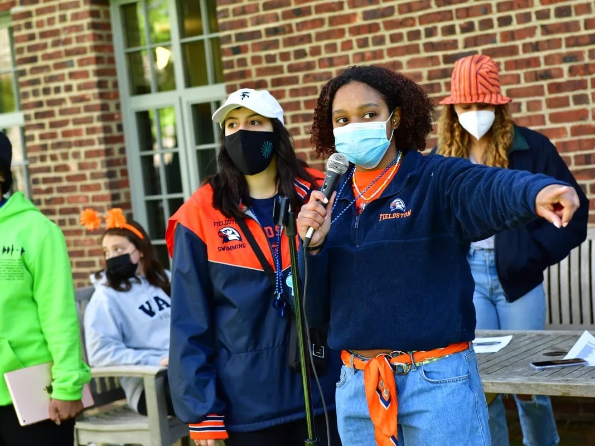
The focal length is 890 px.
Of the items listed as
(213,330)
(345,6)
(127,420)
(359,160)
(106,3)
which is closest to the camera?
(359,160)

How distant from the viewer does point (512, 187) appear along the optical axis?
2105 mm

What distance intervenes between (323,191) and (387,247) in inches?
9.1

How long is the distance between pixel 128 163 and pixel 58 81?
847mm

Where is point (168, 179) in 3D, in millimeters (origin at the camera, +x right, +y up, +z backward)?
(-1028, 350, -7115)

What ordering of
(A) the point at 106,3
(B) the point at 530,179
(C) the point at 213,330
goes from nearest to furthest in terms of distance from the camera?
(B) the point at 530,179, (C) the point at 213,330, (A) the point at 106,3

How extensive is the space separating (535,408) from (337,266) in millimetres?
2472

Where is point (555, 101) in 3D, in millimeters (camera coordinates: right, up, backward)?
(1531, 721, -5257)

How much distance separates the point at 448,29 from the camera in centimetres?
552

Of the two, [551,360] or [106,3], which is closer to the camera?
[551,360]

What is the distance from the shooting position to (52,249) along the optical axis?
3726mm

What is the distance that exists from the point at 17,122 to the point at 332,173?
5800 millimetres

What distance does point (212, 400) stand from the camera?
3040 mm

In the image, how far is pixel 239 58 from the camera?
6312mm

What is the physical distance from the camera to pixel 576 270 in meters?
5.27

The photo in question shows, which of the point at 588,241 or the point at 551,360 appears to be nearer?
the point at 551,360

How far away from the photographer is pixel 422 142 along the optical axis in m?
2.64

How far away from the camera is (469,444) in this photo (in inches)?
93.7

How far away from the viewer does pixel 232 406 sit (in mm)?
3106

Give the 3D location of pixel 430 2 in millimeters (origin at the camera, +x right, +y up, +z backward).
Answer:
(831, 1381, -5554)

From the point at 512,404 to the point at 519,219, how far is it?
3897 mm

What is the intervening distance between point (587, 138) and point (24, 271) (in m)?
3.28

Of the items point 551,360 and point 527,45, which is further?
point 527,45
